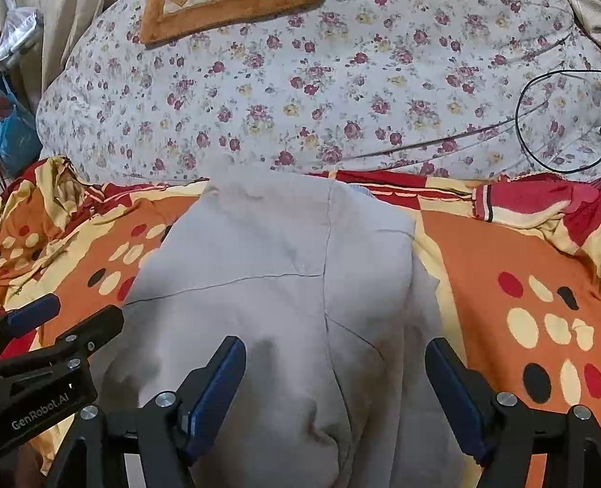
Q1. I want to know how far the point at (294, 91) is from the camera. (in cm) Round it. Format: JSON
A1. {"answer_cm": 43}

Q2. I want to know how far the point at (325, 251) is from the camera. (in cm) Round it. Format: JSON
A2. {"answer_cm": 18}

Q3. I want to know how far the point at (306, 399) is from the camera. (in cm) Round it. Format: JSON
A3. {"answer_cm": 11}

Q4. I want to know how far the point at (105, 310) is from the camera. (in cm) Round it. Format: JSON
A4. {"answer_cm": 14}

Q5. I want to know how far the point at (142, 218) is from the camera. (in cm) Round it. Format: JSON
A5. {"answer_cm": 42}

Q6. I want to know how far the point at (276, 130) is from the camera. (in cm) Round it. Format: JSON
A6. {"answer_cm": 44}

